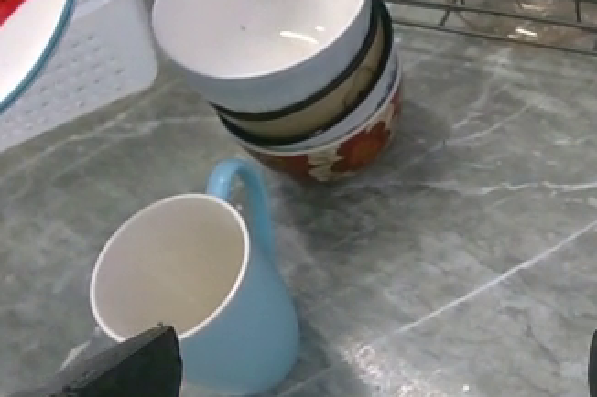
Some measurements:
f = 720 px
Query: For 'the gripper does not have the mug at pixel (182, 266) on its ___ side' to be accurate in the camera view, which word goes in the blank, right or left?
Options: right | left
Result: right
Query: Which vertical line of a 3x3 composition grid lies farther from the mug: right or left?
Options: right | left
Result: right
